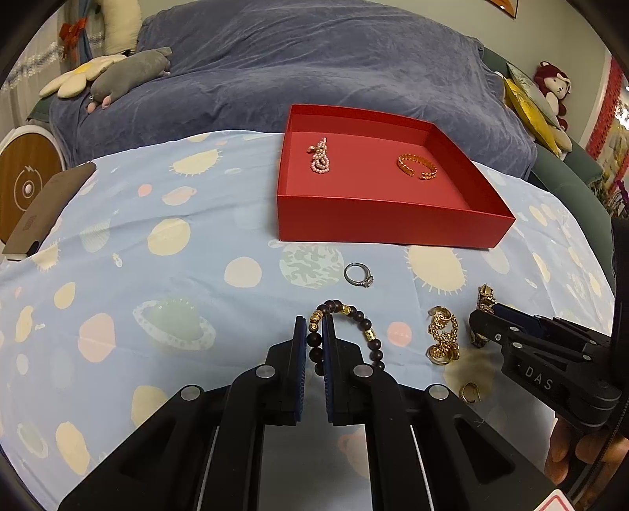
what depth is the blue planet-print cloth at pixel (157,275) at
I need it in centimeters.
17.1 cm.
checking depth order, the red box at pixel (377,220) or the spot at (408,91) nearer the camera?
The red box at pixel (377,220).
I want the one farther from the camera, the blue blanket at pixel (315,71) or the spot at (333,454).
The blue blanket at pixel (315,71).
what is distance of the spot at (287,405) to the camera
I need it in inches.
2.5 in.
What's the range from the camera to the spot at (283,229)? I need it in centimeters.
19.3 cm.
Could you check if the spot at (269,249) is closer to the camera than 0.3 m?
Yes.
